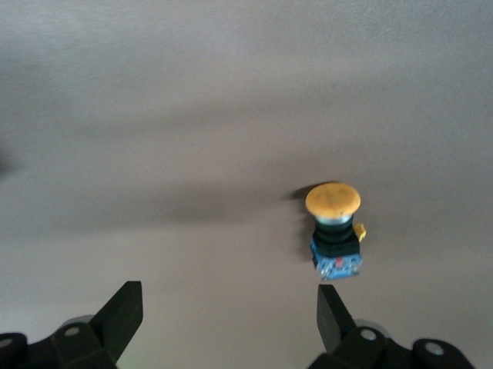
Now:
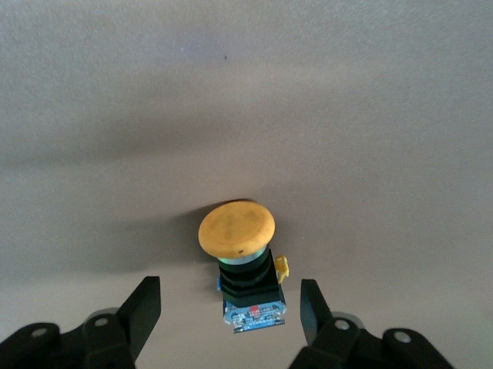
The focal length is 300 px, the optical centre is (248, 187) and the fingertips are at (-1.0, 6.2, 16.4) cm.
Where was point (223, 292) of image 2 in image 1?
[316, 248]
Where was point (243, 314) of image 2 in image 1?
[330, 264]
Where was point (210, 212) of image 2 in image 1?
[312, 190]
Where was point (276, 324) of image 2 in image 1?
[352, 275]
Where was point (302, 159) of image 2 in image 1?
[376, 148]
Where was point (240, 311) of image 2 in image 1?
[329, 262]
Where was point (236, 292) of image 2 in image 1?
[328, 246]
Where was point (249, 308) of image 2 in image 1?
[335, 259]
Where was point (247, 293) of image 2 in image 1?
[335, 247]
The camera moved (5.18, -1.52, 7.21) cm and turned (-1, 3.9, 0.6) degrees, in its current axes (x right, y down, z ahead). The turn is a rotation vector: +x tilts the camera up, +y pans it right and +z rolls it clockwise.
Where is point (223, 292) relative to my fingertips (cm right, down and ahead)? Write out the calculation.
In image 1: (316, 248)
Lens distortion: small
Corrected for the turn = (316, 248) rotated by (1, -3.9, -0.6) degrees = (295, 241)
Disparity in x = 295 - 223 = 72 px
Pixels from centre = 295 - 248 = 47 px
Depth = (focal length * move right - pixels from centre * move ahead) / disparity = (300 * 5.18 - 47 * 7.21) / 72 = (1554 - 338.87) / 72 = 1215.13 / 72 = 16.9 cm
Right of the camera = (x - centre x) * depth / focal length = (223 - 248) * 16.9 / 300 = -1.4 cm
Down from the camera = (y - centre y) * depth / focal length = (292 - 187) * 16.9 / 300 = 5.9 cm
Offset = (right, down, depth) - fingertips = (-1.4, 5.9, 16.9) - (-1.0, 6.2, 16.4) = (-0.4, -0.3, 0.5) cm
Between the fingers? yes
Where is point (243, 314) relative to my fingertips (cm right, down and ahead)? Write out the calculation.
In image 1: (330, 264)
Lens distortion: small
Corrected for the turn = (330, 264) rotated by (1, -3.9, -0.6) degrees = (309, 257)
Disparity in x = 309 - 243 = 66 px
Pixels from centre = 309 - 248 = 61 px
Depth = (focal length * move right - pixels from centre * move ahead) / disparity = (300 * 5.18 - 61 * 7.21) / 66 = (1554 - 439.81) / 66 = 1114.19 / 66 = 16.9 cm
Right of the camera = (x - centre x) * depth / focal length = (243 - 248) * 16.9 / 300 = -0.3 cm
Down from the camera = (y - centre y) * depth / focal length = (314 - 187) * 16.9 / 300 = 7.2 cm
Offset = (right, down, depth) - fingertips = (-0.3, 7.2, 16.9) - (-1.0, 6.2, 16.4) = (0.7, 1.0, 0.5) cm
Between the fingers? maybe
